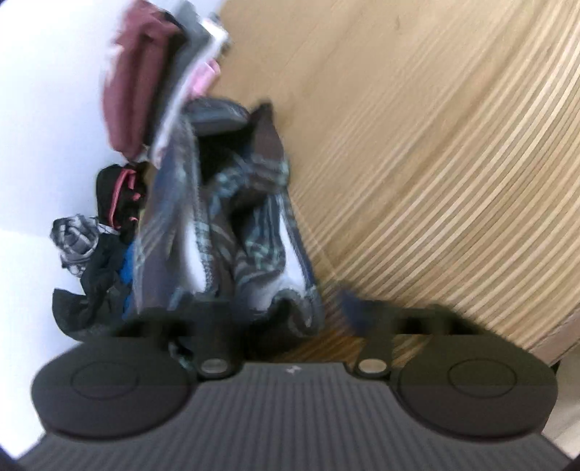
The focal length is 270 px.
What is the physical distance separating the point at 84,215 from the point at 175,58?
2.073 ft

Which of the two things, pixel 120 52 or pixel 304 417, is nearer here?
pixel 304 417

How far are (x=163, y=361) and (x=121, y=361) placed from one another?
0.012 metres

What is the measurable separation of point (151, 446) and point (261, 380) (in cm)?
3.1

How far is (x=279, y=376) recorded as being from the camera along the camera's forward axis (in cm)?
6.1

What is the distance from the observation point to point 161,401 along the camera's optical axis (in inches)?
1.85

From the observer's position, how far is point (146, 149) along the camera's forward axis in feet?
1.399

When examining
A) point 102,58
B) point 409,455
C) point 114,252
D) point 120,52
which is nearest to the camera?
point 409,455

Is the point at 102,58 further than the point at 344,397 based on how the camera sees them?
Yes

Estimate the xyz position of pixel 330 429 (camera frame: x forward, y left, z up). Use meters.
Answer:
(0.046, -0.007, -0.036)

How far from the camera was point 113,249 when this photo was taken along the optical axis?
651 millimetres

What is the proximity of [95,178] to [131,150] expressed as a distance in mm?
392

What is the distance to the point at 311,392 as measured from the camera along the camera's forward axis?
0.184 ft

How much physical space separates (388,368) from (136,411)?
2.40 inches

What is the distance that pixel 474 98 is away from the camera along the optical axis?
0.128m

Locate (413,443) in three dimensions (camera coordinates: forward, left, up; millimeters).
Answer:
(38, -23, -37)

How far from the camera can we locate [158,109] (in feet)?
1.257

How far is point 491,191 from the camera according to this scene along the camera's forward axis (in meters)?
0.124

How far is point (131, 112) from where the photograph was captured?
1.166 ft

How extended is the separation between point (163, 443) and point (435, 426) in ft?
0.177

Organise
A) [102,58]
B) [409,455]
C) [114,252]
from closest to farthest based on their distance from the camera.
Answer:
1. [409,455]
2. [102,58]
3. [114,252]

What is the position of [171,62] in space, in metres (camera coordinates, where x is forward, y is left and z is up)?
(0.352, 0.220, 0.333)

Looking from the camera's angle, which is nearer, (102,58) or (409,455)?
(409,455)
